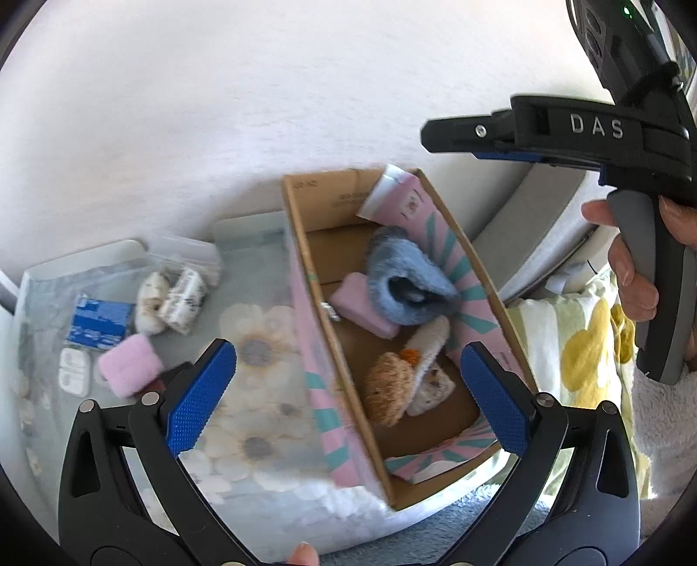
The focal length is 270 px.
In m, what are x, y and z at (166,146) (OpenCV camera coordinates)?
(-0.202, -0.157, 0.212)

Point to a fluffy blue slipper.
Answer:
(404, 283)

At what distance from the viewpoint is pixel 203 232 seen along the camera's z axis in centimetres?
33.8

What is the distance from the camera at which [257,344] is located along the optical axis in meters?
0.298

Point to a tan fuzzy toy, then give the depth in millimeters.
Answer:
(387, 387), 246 millimeters

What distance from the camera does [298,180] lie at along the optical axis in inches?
12.02

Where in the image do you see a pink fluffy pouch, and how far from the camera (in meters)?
(129, 365), 0.210 meters

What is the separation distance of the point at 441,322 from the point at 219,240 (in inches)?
12.59

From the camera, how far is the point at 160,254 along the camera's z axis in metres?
0.311

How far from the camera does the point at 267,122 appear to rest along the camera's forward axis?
235mm

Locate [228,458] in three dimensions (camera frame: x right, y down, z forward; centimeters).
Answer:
(-12.8, 18.0, 21.9)

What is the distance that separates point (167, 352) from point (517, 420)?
334mm

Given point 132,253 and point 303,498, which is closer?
point 303,498

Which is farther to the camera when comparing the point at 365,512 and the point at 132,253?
the point at 132,253

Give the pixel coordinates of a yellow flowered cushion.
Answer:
(584, 343)

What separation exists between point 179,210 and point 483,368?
1.196 feet

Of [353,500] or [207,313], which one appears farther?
[207,313]

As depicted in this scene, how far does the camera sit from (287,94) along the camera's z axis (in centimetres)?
21.1

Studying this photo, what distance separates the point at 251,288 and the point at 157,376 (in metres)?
0.164

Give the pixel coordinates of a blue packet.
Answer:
(98, 322)

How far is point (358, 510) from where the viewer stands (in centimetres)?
21.3

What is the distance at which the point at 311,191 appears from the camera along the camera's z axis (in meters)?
0.331

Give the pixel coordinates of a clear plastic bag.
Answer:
(191, 257)
